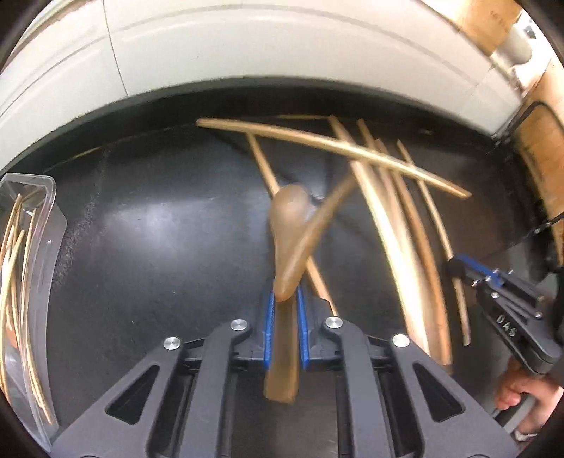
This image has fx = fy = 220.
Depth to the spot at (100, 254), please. 141 mm
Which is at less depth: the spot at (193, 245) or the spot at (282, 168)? the spot at (193, 245)
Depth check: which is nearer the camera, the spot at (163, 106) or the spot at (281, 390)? the spot at (281, 390)
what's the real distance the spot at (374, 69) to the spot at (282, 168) 154 mm
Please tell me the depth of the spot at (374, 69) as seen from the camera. 170 mm
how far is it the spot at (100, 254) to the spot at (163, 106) 150 mm
